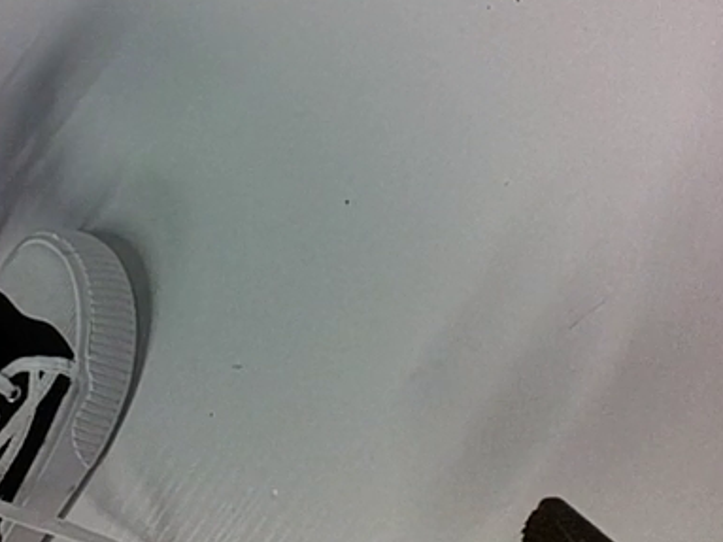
Q1. Which object lies further away from the lens, the spot at pixel <463, 276> or the spot at pixel <248, 38>?
A1. spot at pixel <248, 38>

Q2. Which of the spot at pixel <112, 199> or the spot at pixel <699, 72> is the shorter distance from the camera?
A2. spot at pixel <699, 72>

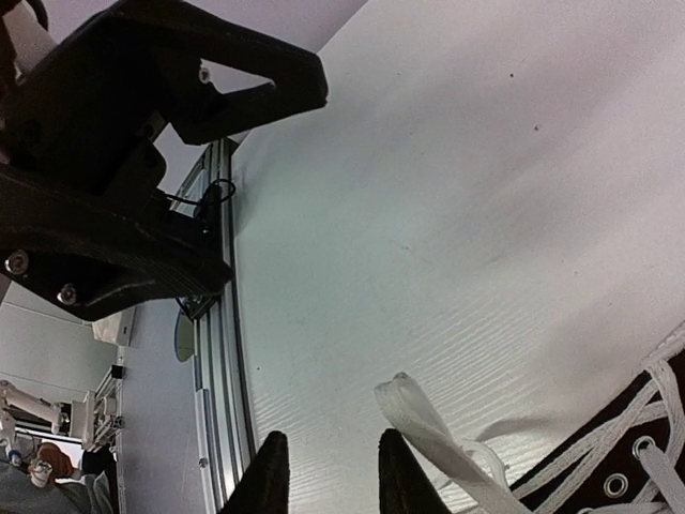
Q3. Which object lies further away from the lens, the spot at pixel <542, 38> or the spot at pixel <36, 411>?
A3. spot at pixel <36, 411>

Q4. Which of the spot at pixel <371, 486> or the spot at pixel <180, 493> is the shorter distance from the camera?
A4. spot at pixel <371, 486>

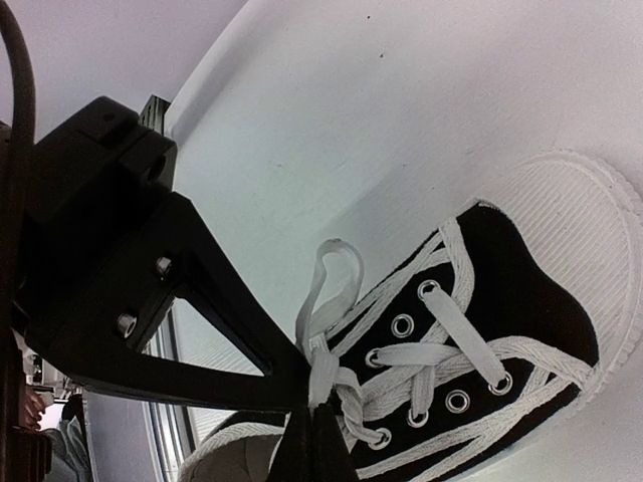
Q5. Which object lies further away from the lens, the spot at pixel <130, 366> or the spot at pixel <196, 283>?
A5. spot at pixel <196, 283>

Q6. Which of the spot at pixel <437, 167> or the spot at pixel <599, 255> is the shorter distance from the camera?
A6. spot at pixel <599, 255>

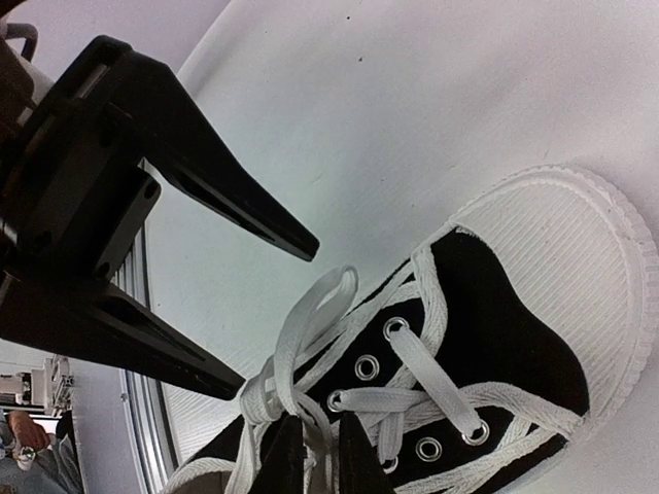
Q7. Which object lies further away from the lens, the spot at pixel <484, 20> or the spot at pixel <55, 67>?
A7. spot at pixel <55, 67>

Q8. Which of the spot at pixel <132, 283> or the spot at pixel <593, 239> is the shorter distance from the camera?
A8. spot at pixel <593, 239>

